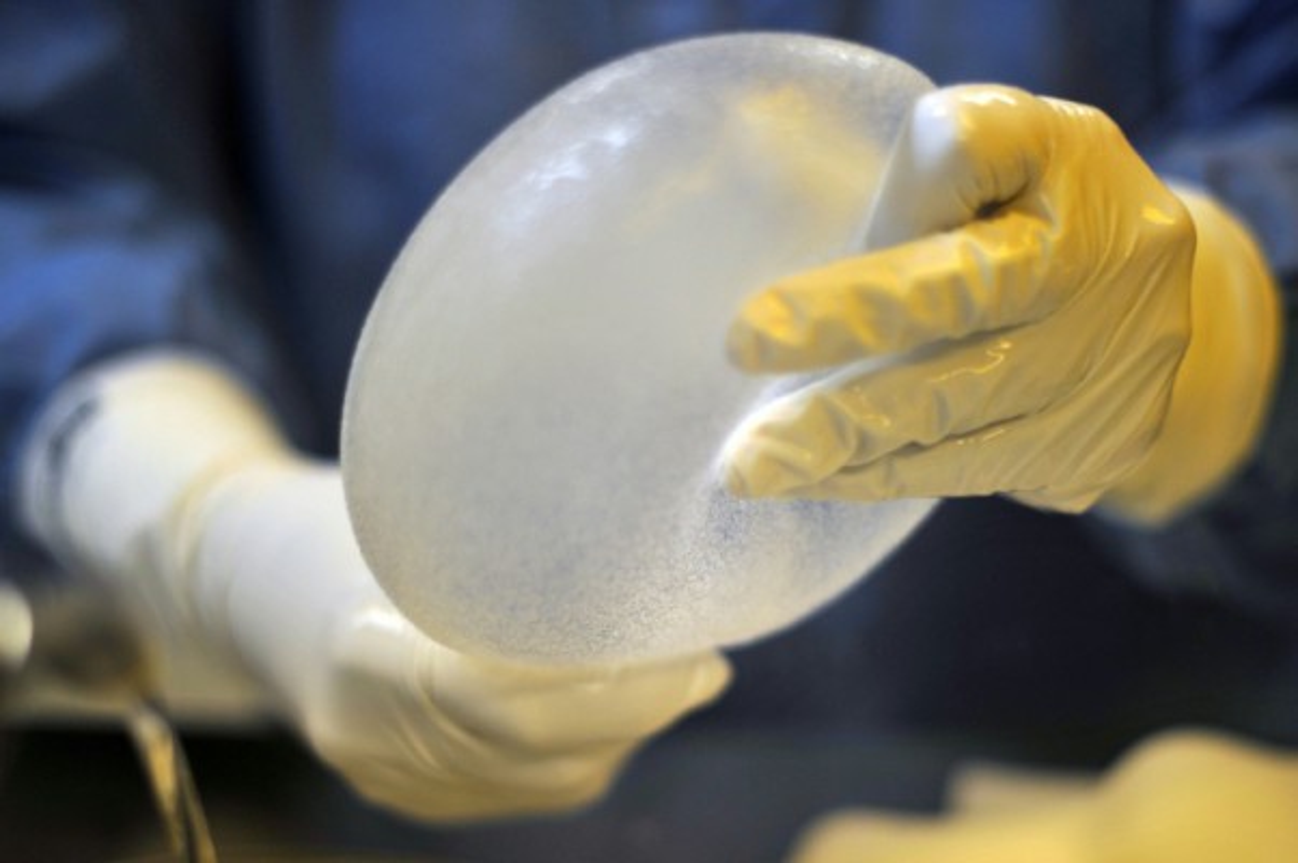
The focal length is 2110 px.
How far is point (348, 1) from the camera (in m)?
0.751
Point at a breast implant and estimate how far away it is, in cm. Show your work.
Pixel: (615, 359)
Edges: (481, 652), (766, 35)
Size in pixels = √((766 - 481)² + (652 - 35)²) = 680 px
Physical size ≈ 13.3 cm
Depth = focal length · physical size / size in pixels = 2110 · 13.3 / 680 = 41.3 cm
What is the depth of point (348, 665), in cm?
51.1
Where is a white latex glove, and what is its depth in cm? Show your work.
Pixel: (322, 603)
Edges: (44, 421), (600, 790)
Size in pixels = √((600 - 44)² + (790 - 421)²) = 667 px
Physical size ≈ 17.6 cm
Depth = focal length · physical size / size in pixels = 2110 · 17.6 / 667 = 55.7 cm
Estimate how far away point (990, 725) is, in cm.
71.5
